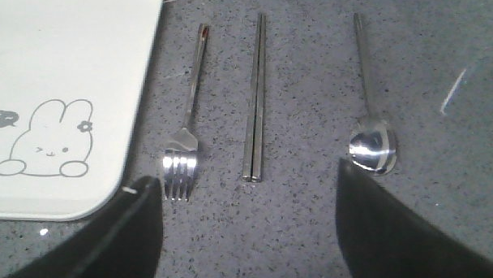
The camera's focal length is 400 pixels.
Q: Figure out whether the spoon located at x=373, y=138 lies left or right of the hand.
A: Right
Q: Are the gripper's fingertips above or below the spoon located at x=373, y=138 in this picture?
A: Below
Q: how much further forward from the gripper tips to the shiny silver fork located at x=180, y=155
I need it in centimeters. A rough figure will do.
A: 17cm
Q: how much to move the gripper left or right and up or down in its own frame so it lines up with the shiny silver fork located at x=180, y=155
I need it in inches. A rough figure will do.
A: Left by 2in / down by 3in
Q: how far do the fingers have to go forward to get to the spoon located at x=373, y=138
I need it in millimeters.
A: 190mm
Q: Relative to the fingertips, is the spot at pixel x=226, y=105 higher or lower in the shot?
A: Higher
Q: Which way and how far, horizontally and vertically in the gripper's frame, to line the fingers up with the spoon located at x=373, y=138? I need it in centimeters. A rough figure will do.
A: Right by 10cm / down by 8cm
